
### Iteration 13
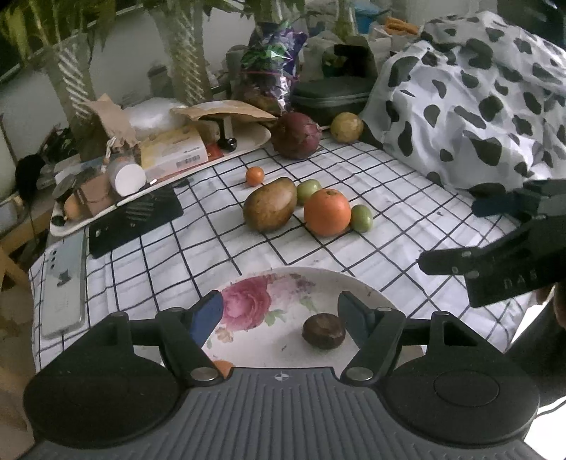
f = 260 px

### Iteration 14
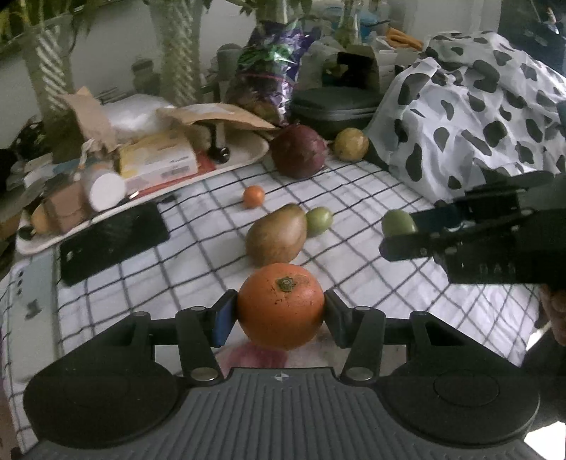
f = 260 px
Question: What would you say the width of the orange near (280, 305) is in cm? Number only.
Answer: 4.7

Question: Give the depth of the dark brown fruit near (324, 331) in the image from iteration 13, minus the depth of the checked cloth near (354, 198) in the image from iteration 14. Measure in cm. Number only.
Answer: -15.7

